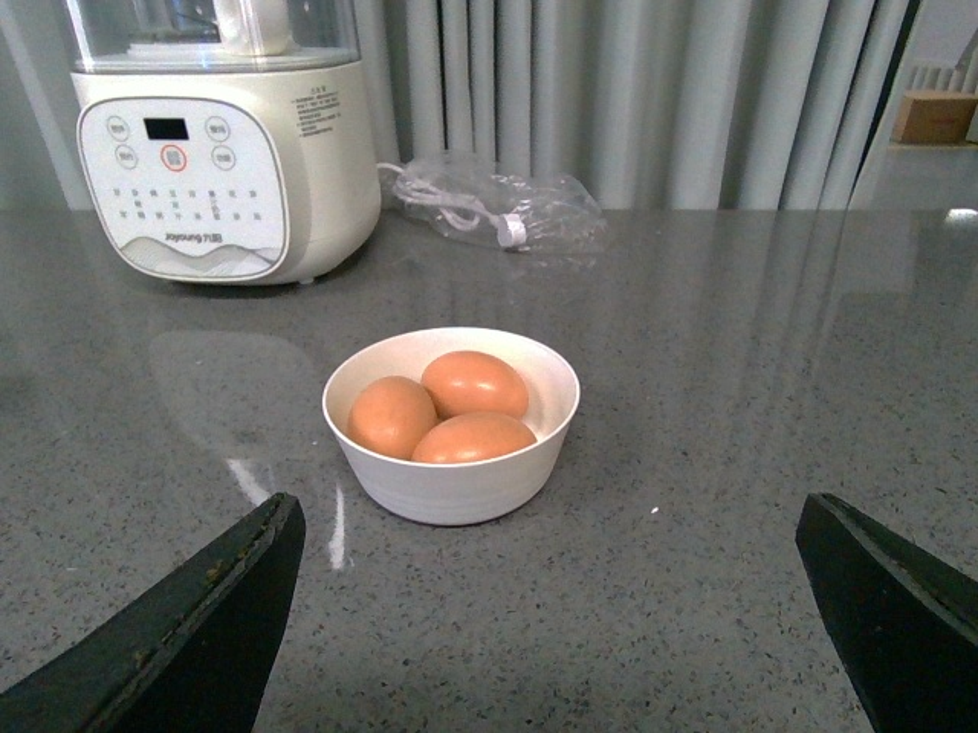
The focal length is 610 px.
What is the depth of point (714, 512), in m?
0.28
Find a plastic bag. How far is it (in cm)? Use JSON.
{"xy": [450, 190], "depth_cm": 66.4}
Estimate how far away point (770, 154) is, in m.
0.70
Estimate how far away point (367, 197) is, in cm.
53.3
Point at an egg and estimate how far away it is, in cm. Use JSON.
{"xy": [391, 413], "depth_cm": 27.5}
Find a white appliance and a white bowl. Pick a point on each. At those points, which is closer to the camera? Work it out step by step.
White appliance: at (225, 145), depth ≈ 41.4 cm
White bowl: at (422, 492), depth ≈ 24.9 cm
Depths: 24.9 < 41.4
Answer: white bowl
